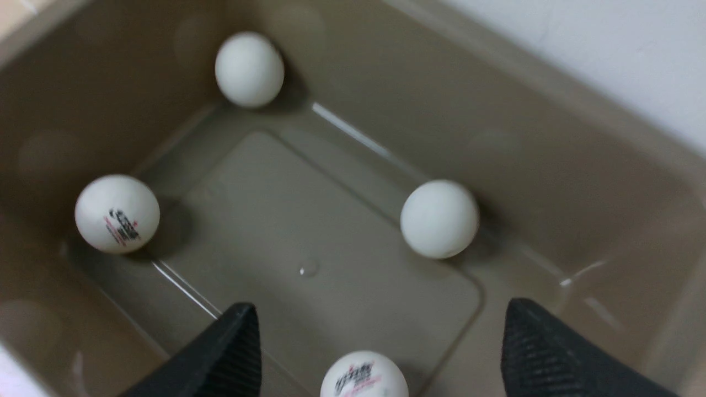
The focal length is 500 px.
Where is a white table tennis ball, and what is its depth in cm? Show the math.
Pixel: (116, 214)
Opposite edges: (117, 175), (117, 253)
Size in pixels = 253 − 175 = 78 px
Real size ≈ 4.1 cm
Distance from the camera = focal length × real size ÷ size in pixels = 500 × 4.1 ÷ 78 = 26.3 cm
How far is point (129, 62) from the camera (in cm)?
26.3
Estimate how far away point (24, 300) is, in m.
0.208
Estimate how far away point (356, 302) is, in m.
0.270
